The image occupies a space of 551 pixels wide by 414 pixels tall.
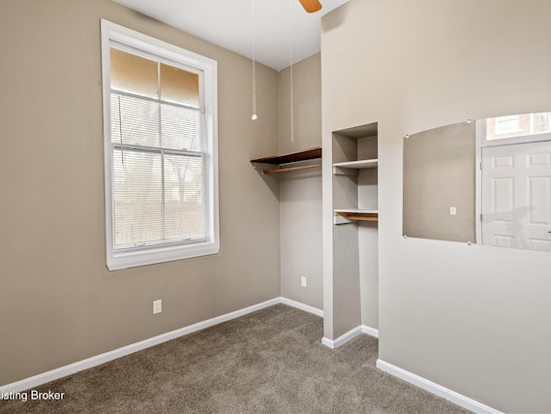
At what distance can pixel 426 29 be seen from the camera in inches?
82.2

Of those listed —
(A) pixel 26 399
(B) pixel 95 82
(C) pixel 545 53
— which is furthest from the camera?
(B) pixel 95 82

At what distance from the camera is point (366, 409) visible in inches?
74.8

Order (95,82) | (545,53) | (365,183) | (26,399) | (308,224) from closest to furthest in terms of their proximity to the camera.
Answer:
(545,53) < (26,399) < (95,82) < (365,183) < (308,224)

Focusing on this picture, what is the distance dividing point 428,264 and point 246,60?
9.55 ft

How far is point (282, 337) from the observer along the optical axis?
9.37ft

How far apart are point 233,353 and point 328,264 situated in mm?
1158

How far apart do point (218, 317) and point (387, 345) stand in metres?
1.75

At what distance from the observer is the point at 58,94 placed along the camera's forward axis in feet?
7.15

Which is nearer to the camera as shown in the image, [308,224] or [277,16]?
[277,16]

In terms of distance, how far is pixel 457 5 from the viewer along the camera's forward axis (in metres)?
1.95

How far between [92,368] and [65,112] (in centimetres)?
205

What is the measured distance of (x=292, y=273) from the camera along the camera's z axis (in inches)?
147

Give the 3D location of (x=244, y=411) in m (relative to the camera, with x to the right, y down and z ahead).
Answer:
(-0.20, 1.32, 1.88)

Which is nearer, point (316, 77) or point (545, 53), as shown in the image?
point (545, 53)

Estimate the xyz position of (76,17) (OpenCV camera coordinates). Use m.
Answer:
(-1.57, -1.49, 2.25)

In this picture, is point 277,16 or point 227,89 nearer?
point 277,16

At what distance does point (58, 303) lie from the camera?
219 centimetres

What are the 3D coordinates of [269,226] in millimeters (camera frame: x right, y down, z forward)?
(-80, 248, 3746)

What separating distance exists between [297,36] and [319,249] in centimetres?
231

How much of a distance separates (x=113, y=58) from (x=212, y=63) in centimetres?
99

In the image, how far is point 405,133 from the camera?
221 centimetres

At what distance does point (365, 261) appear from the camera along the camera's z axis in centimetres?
298
